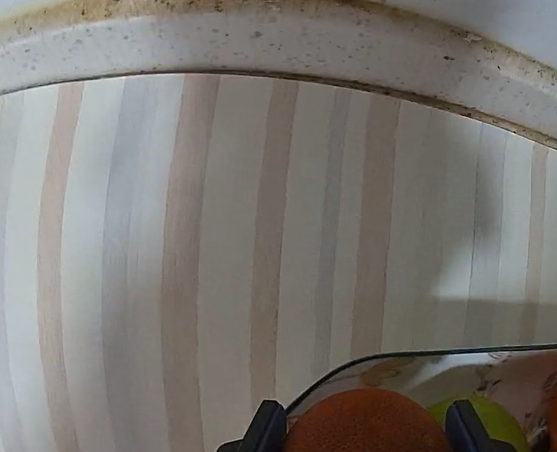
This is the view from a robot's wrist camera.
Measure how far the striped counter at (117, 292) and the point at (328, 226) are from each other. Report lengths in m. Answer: 0.094m
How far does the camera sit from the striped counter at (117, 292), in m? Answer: 0.149m
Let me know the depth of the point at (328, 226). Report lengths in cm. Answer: 15.9cm
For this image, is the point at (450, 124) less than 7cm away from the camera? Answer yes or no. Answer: no
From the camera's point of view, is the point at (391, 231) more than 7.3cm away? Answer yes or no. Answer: yes
